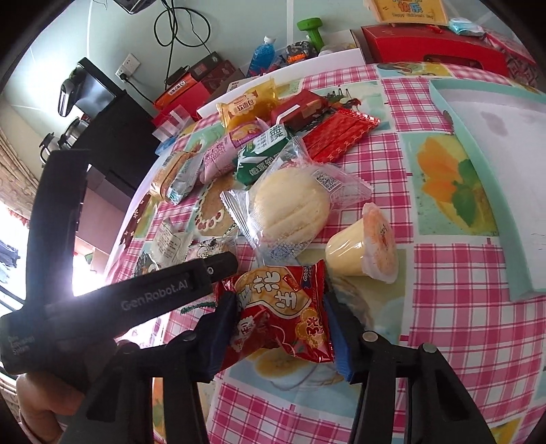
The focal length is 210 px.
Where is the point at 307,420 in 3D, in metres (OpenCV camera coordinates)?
(0.020, 0.117, 0.100)

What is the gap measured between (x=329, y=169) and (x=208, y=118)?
1.208 ft

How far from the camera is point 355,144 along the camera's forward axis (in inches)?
7.28

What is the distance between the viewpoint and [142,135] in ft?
1.946

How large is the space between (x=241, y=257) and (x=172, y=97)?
67.4cm

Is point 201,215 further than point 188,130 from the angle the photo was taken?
No

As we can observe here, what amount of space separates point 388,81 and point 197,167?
0.963ft

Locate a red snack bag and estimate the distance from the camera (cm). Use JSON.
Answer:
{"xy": [283, 318], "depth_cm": 10.6}

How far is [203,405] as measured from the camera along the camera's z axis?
13.4cm

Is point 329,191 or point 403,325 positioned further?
point 329,191

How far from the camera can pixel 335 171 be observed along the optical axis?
0.469ft

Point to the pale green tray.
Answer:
(485, 164)

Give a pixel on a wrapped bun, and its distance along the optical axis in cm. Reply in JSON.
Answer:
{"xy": [290, 205], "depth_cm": 14.0}

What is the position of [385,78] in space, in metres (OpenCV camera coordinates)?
(0.152, -0.227, 0.197)

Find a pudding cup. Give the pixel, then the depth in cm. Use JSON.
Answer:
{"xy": [362, 252], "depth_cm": 10.1}

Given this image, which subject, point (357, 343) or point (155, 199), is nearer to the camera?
point (357, 343)

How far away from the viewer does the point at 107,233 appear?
2.673 ft

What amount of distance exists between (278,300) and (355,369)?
58mm

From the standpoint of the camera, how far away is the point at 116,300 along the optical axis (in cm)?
6.2

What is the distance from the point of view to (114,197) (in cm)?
67.0

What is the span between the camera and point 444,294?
0.315 feet
